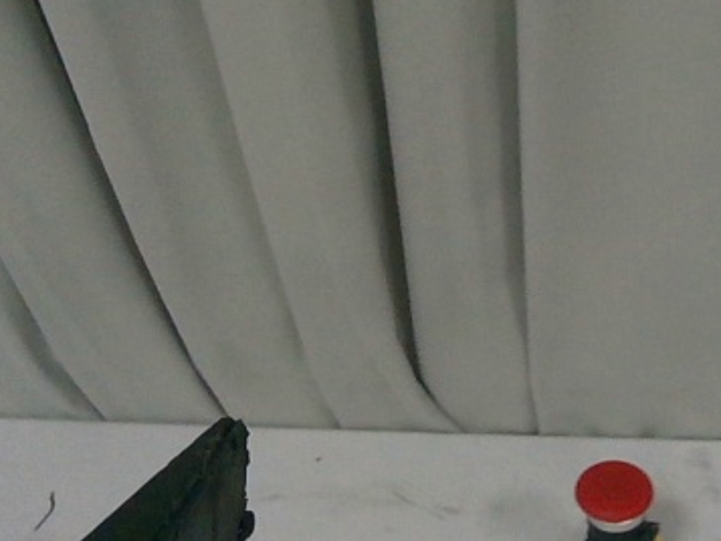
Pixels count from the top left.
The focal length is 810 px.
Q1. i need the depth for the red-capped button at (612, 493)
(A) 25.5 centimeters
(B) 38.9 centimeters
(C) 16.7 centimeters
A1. (B) 38.9 centimeters

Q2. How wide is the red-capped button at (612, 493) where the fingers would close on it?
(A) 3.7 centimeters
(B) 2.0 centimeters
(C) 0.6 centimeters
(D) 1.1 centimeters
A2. (A) 3.7 centimeters

